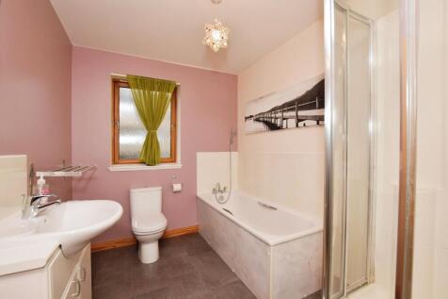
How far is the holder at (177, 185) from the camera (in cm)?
266.2
